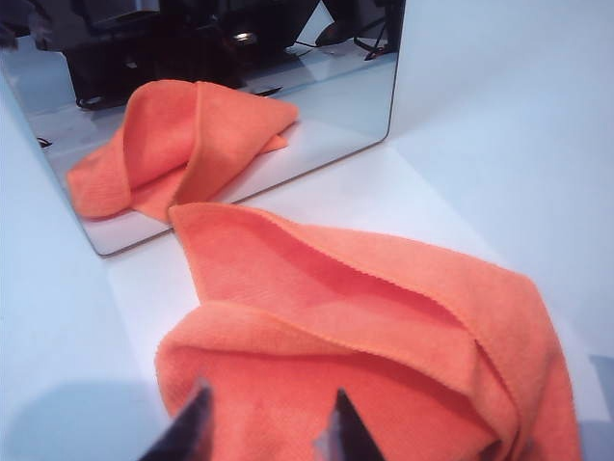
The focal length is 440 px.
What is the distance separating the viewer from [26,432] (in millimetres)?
187

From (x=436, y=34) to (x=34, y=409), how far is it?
38.2 centimetres

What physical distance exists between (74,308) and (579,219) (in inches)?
12.37

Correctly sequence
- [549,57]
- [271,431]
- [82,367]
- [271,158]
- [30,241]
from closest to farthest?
[271,431] → [82,367] → [30,241] → [271,158] → [549,57]

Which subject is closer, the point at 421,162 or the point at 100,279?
the point at 100,279

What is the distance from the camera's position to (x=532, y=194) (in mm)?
302

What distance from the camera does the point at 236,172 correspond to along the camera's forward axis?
0.865 feet

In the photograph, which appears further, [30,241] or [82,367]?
[30,241]

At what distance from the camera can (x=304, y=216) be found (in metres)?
0.263

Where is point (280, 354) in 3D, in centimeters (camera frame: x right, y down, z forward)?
(-1.2, 5.4, 19.1)

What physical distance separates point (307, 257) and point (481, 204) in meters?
0.133

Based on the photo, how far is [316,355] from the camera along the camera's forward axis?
19.1cm

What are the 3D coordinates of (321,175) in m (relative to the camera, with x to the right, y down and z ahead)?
(0.009, -0.036, 0.281)

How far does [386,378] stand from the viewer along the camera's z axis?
0.185 meters

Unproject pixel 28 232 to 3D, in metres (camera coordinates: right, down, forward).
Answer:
(-0.143, 0.001, 0.229)

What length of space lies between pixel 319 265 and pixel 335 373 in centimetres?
6.1

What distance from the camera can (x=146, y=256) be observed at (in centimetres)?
23.4

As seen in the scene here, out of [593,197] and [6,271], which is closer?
[6,271]

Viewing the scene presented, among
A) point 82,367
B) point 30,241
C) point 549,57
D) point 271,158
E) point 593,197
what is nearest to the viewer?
point 82,367

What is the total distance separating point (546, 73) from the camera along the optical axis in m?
0.373

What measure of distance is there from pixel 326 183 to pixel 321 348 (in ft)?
0.396

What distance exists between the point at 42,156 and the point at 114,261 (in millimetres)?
80

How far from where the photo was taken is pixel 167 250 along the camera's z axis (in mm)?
238
